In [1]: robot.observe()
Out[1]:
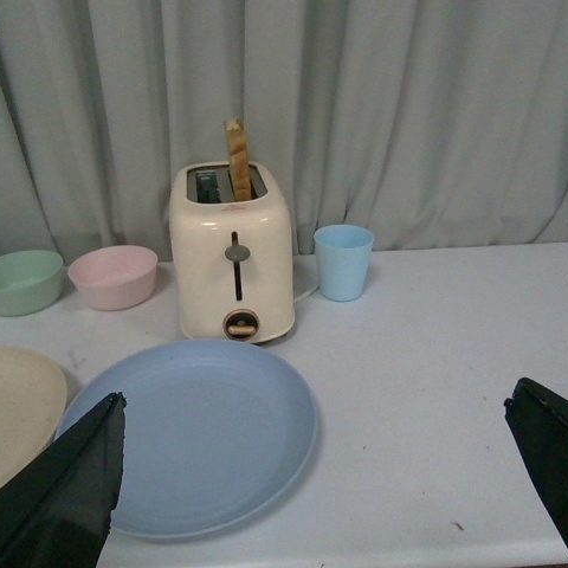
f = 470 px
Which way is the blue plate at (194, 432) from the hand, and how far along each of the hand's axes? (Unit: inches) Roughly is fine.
left 3 inches; down 10 inches; forward 9 inches
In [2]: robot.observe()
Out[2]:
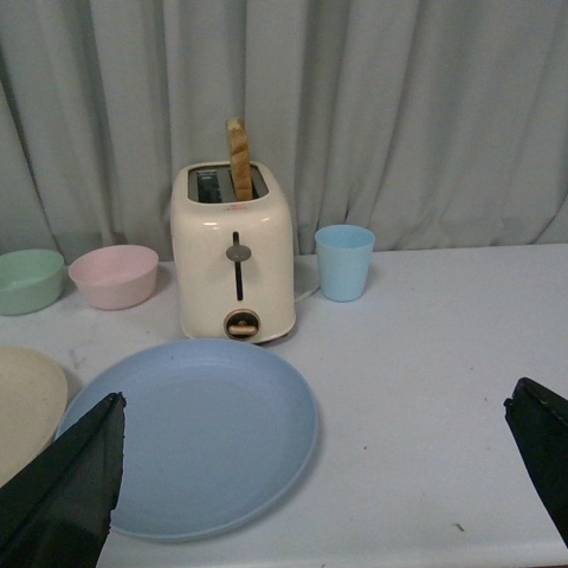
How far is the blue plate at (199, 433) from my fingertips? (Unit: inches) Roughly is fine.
14 inches
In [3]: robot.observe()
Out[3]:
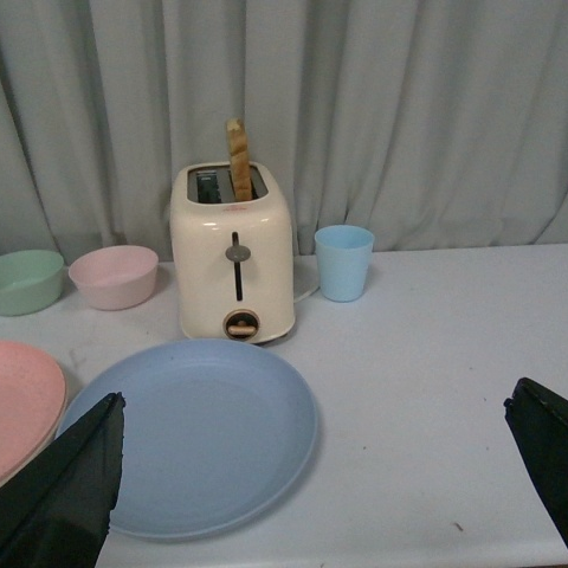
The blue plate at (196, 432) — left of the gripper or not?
yes
